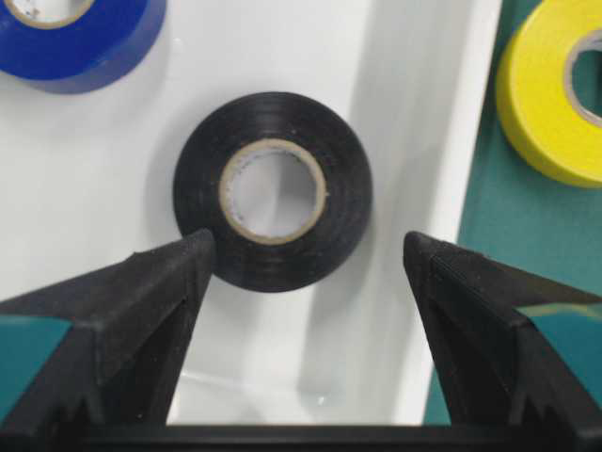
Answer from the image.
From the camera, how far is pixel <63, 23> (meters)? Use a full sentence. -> The camera sees pixel <63, 23> at a depth of 0.210 meters.
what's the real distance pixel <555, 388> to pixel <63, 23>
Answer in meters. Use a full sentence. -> The segment joining pixel <555, 388> and pixel <63, 23> has a length of 0.195 meters.
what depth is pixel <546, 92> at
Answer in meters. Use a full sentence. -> Pixel <546, 92> appears at a camera distance of 0.205 meters.
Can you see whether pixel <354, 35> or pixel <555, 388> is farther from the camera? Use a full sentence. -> Comparing how far pixel <354, 35> and pixel <555, 388> are from the camera, the farther is pixel <354, 35>.
